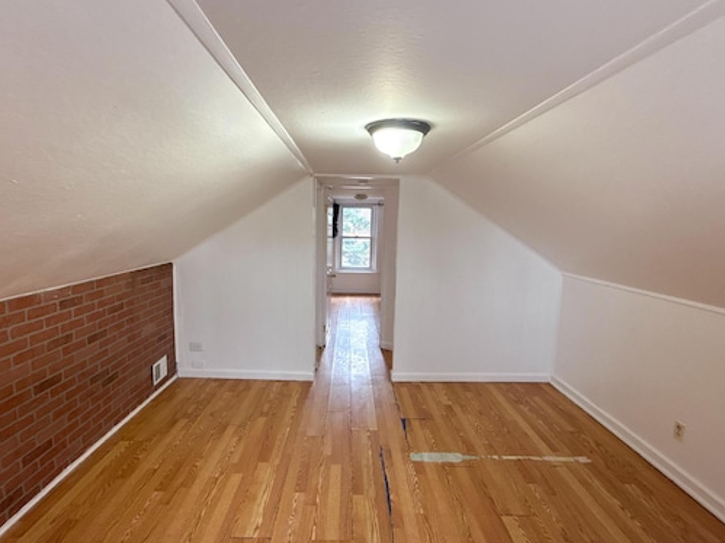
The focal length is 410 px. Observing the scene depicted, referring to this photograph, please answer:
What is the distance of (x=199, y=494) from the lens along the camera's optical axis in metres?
2.27

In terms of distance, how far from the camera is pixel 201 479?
240cm

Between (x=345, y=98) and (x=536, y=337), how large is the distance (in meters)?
3.27

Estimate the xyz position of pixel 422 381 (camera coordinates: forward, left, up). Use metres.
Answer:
(3.99, -0.58, -1.07)

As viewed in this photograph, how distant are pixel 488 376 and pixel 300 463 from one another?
86.0 inches

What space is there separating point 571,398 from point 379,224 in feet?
19.1

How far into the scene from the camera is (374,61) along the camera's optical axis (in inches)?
48.1

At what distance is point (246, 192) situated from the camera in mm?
2941

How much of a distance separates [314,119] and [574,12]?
1.17m

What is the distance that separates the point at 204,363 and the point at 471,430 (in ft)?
8.28

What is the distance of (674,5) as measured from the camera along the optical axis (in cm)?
89

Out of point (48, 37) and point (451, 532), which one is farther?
point (451, 532)

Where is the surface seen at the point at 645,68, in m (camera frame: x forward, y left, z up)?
(1.16, -0.79, 0.56)

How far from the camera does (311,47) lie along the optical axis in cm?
114

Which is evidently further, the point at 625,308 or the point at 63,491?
the point at 625,308

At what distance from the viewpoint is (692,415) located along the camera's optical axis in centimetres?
240

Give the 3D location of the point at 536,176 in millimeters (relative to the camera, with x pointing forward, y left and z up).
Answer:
(2231, -938, 513)

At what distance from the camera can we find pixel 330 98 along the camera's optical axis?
1554 mm

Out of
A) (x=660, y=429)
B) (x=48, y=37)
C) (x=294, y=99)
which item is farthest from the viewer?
(x=660, y=429)

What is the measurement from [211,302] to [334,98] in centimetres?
283

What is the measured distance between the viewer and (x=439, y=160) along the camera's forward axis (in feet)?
9.43

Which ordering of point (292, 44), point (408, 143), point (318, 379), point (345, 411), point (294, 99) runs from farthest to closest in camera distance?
point (318, 379) > point (345, 411) > point (408, 143) > point (294, 99) > point (292, 44)

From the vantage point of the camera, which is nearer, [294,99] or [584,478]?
[294,99]
